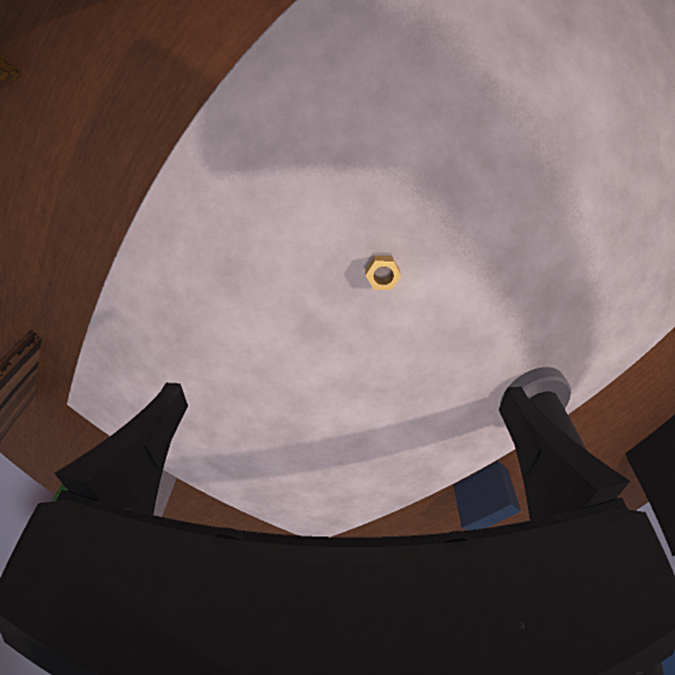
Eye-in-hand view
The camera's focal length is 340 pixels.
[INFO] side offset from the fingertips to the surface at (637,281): 32.0 cm to the right
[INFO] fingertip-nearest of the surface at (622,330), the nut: The nut
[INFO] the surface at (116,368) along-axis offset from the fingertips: 21.0 cm
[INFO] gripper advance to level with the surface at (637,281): 19.3 cm
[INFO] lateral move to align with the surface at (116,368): 28.4 cm to the left
